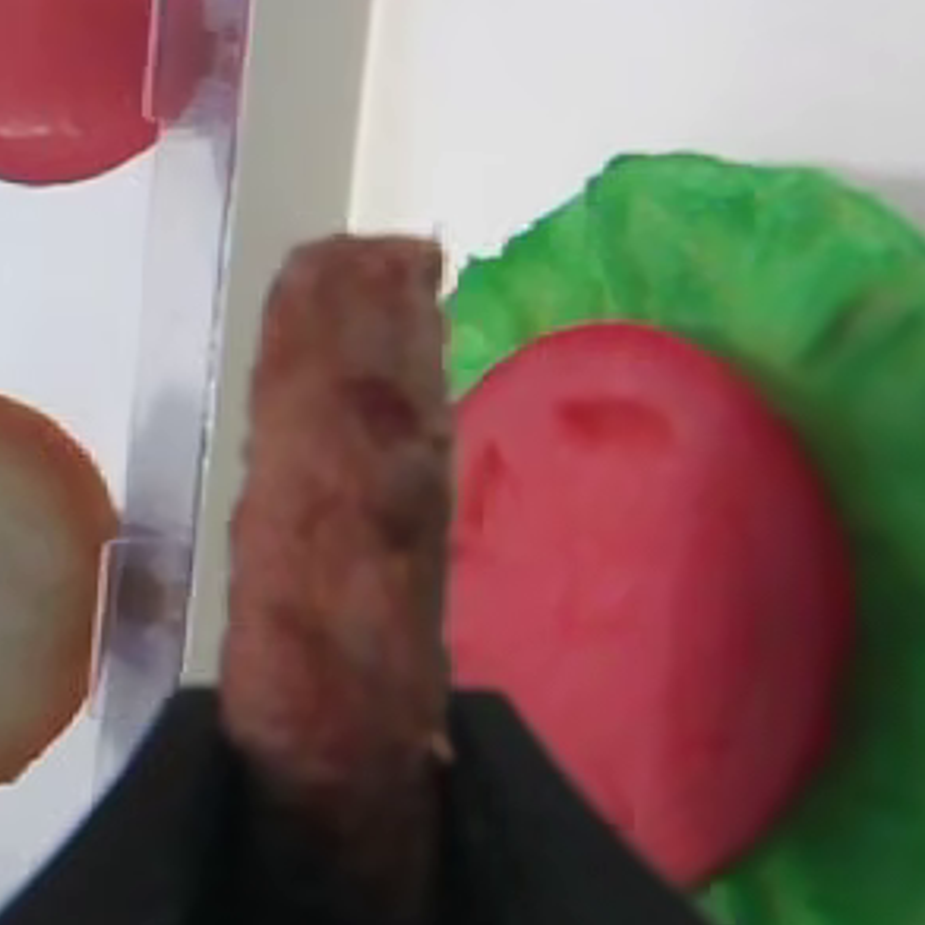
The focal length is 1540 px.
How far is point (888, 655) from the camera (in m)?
0.196
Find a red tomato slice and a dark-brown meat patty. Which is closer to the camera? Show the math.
Red tomato slice: pixel (648, 588), depth ~ 21.0 cm
Dark-brown meat patty: pixel (339, 519), depth ~ 10.1 cm
Comparison: 10.1 < 21.0
Answer: dark-brown meat patty
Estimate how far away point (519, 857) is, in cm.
9.1
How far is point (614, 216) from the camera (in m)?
0.229
